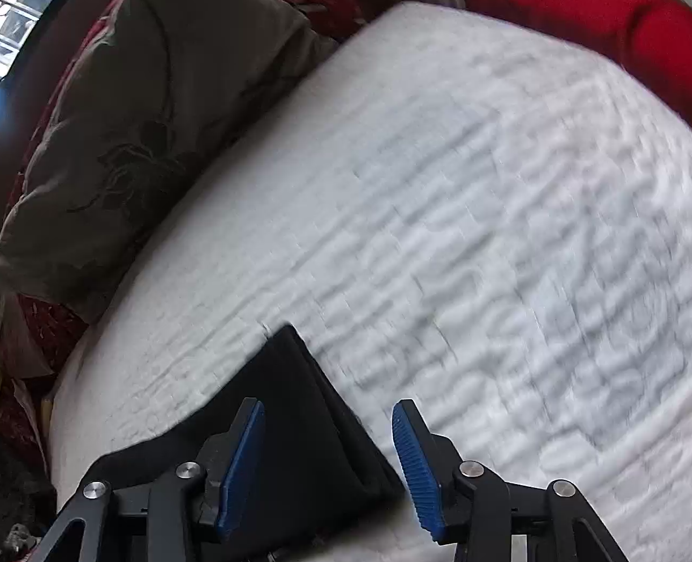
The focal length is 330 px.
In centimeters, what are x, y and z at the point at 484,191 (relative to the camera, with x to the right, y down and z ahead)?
(8.4, -5.5, 18.4)

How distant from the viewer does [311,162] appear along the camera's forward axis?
11.53 inches

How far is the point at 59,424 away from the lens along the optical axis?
0.512 metres

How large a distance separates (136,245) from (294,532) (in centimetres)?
46.8

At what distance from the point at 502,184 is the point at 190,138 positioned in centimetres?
39.6

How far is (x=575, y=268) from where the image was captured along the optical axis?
0.459 feet

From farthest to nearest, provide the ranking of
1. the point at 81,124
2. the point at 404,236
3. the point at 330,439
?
the point at 81,124
the point at 404,236
the point at 330,439

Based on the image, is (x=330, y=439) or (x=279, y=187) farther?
(x=279, y=187)

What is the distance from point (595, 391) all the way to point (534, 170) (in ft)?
0.420

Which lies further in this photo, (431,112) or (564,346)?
(431,112)

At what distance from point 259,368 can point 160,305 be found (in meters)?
0.211

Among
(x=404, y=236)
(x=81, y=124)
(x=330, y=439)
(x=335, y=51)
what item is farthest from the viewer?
(x=335, y=51)

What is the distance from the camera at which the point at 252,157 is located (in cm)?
37.3

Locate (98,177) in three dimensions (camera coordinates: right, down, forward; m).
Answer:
(-0.293, -0.136, 0.305)

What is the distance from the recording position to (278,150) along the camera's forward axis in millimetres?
342

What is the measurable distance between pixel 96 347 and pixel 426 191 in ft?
1.879

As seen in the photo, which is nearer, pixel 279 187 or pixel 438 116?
pixel 438 116

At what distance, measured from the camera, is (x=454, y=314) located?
0.560 ft

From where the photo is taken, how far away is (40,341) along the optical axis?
0.510 m

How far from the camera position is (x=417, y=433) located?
91 mm

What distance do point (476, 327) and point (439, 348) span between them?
0.074 feet

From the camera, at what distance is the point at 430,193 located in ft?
0.674

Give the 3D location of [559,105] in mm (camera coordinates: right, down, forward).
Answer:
(147, -125, 170)
